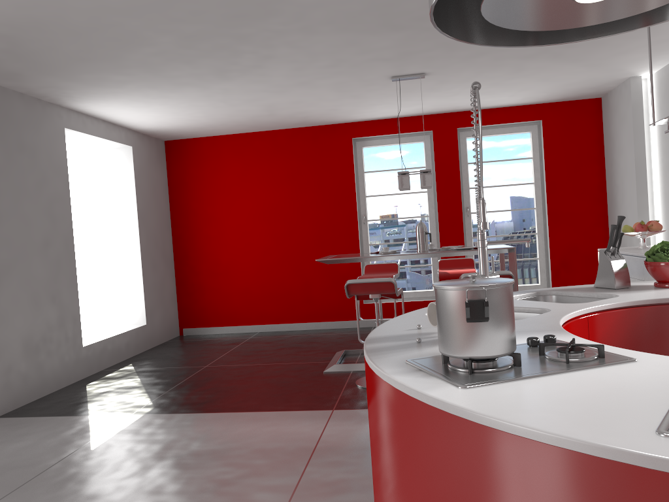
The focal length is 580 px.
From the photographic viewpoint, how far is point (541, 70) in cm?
543

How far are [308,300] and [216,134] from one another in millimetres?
2447

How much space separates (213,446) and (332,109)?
413 centimetres

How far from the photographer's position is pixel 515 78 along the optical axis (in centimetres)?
563

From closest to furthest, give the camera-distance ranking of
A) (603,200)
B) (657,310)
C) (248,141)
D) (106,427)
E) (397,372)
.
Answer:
(397,372)
(657,310)
(106,427)
(603,200)
(248,141)

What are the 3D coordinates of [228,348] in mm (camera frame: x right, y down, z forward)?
(-1203, 1106, 6606)

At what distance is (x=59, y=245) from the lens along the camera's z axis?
5313 millimetres

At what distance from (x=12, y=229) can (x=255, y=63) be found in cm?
239

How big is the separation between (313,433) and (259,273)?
417 centimetres

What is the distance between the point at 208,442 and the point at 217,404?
2.73 feet

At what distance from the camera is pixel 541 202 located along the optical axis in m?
7.10

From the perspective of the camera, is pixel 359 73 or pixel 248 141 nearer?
pixel 359 73

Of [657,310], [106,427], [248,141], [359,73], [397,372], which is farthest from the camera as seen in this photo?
[248,141]

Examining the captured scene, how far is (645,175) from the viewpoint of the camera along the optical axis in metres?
5.93

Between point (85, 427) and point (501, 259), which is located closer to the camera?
point (85, 427)

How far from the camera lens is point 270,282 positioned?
24.8 ft

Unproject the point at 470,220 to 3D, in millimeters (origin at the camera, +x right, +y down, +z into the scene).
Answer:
(1703, -380, 7242)

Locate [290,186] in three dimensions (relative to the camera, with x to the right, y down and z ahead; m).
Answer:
(-0.57, -0.83, 7.45)

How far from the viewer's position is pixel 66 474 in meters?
3.19

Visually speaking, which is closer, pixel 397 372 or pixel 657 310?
pixel 397 372

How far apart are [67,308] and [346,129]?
3870mm

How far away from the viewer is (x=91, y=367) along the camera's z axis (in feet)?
18.7

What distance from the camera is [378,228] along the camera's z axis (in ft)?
24.4
